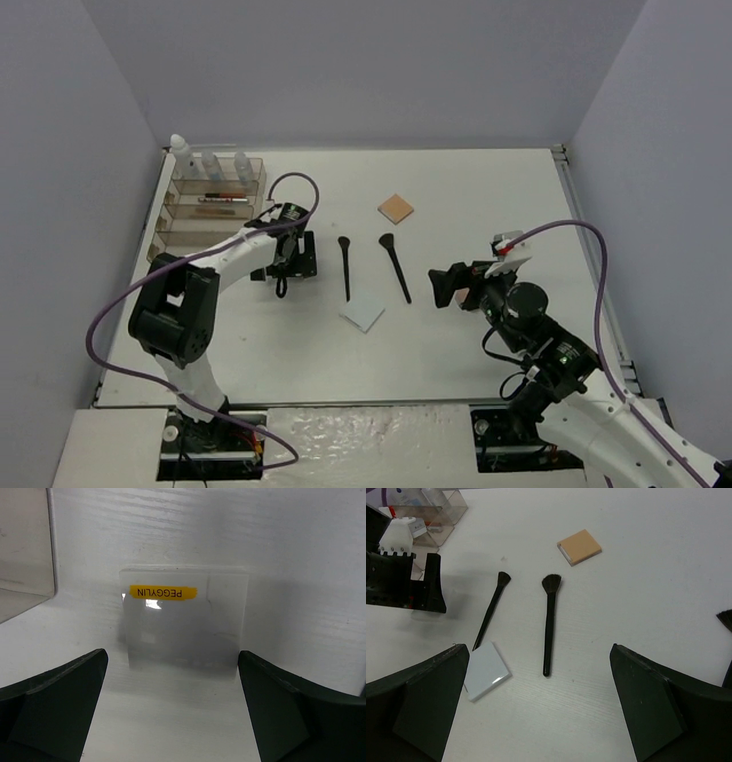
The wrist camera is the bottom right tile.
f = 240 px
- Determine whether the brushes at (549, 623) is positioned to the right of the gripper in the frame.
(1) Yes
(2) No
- 1
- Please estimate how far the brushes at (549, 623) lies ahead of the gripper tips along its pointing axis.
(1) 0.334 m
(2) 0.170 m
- 2
